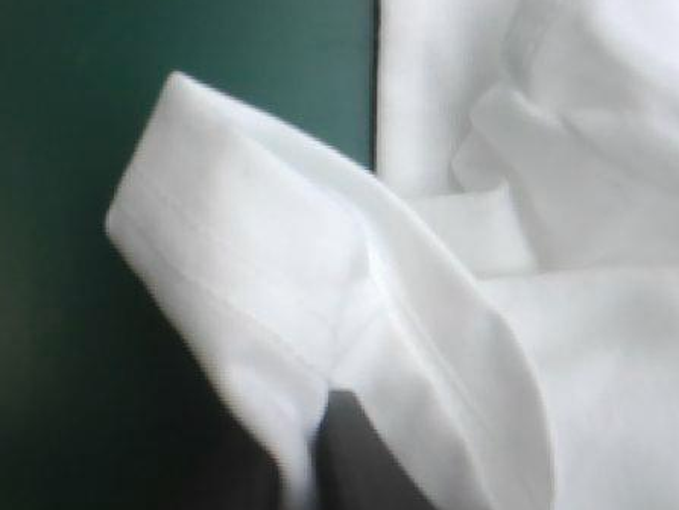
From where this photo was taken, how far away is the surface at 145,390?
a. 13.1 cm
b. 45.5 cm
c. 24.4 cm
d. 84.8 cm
a.
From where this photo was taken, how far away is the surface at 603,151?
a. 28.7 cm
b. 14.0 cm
b.
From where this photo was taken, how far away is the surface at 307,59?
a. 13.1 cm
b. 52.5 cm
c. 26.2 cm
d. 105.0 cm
a.
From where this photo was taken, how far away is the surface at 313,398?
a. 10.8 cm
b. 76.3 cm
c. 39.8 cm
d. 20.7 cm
a.
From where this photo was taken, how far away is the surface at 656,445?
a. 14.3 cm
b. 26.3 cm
a.
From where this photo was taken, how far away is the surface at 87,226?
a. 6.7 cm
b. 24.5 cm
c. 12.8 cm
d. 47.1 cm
c.
